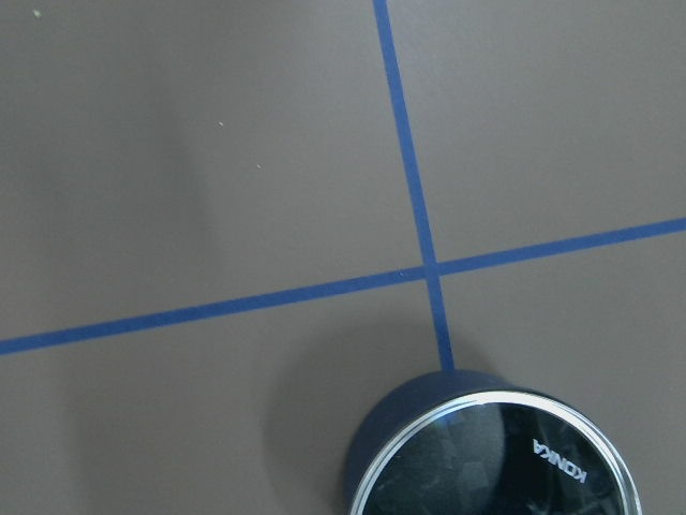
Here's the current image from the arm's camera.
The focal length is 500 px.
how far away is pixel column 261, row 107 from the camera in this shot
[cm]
Its depth is about 36.0 cm.
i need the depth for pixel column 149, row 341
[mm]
350 mm.
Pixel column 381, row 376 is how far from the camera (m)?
About 0.364 m from the camera.
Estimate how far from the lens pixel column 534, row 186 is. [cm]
Somewhere near 37.8 cm.
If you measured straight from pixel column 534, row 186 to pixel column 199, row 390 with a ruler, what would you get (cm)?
About 28.9 cm, straight-line.
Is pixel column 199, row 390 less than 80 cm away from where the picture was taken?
Yes
